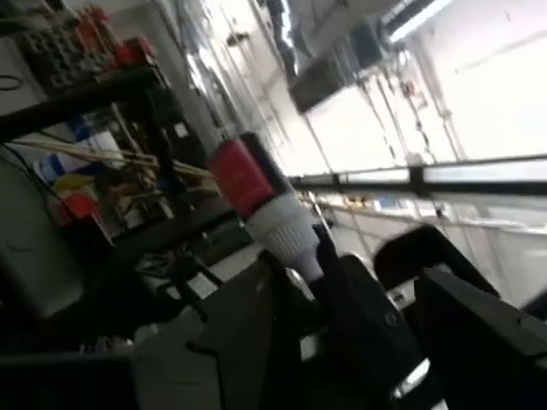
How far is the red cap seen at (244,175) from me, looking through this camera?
Roughly 0.109 metres.
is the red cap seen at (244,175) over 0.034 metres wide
No.
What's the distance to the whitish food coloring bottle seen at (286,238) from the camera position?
Roughly 0.109 metres.
